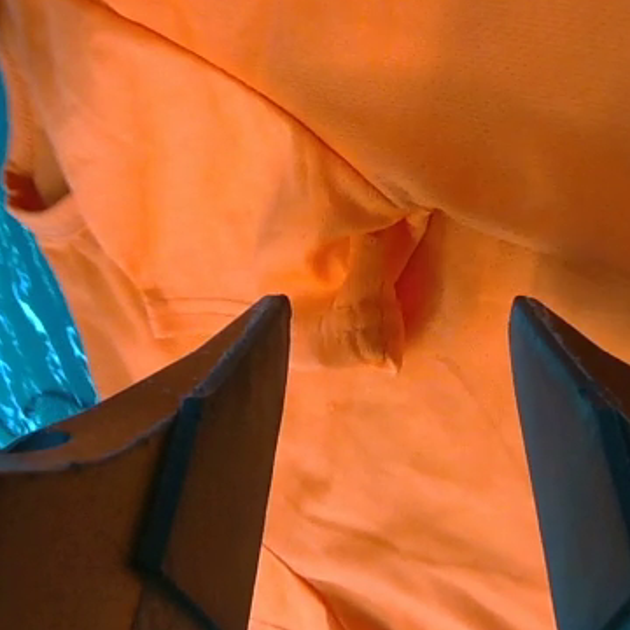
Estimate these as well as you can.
how far do I still have to push forward to be even with the orange cloth at <401, 62>
(in centimeters) Just the number.
4.3

